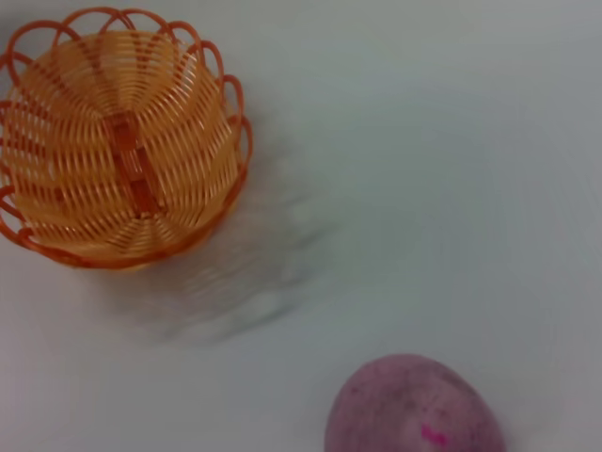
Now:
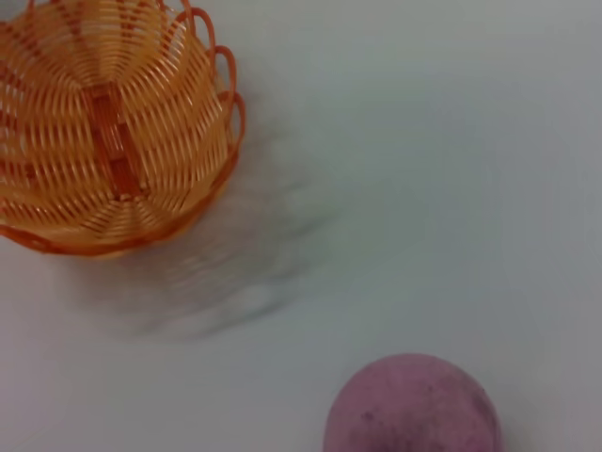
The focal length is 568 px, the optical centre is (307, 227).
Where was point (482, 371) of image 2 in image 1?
[475, 364]
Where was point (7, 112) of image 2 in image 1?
[36, 141]
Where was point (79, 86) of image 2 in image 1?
[100, 115]
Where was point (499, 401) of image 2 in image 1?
[492, 391]
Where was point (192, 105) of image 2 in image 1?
[204, 129]
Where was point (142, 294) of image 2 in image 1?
[163, 302]
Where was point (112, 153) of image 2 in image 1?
[132, 176]
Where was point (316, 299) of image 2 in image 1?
[321, 303]
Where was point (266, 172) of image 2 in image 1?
[273, 188]
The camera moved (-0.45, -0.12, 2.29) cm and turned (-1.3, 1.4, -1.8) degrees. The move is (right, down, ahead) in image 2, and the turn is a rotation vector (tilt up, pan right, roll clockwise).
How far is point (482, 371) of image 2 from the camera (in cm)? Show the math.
In image 1: (475, 364)
Lens distortion: small
With the camera's turn undone = (475, 364) rotated by (1.3, -1.4, 1.8) degrees = (455, 354)
Parallax in x = 455 − 482 = -27 px
Pixels from centre = 455 − 307 = 148 px
Depth = (focal length × move right − pixels from centre × move ahead) / parallax = (568 × (-0.45) − 148 × 2.29) / (-27) = (-255.6 − 338.92) / (-27) = -594.52 / (-27) = 22.0 cm
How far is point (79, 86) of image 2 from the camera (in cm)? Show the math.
In image 1: (100, 115)
Lens distortion: small
With the camera's turn undone = (100, 115) rotated by (1.3, -1.4, 1.8) degrees = (87, 94)
Parallax in x = 87 − 79 = 8 px, too small to triangulate
Estimated depth ≈ 29.8 cm
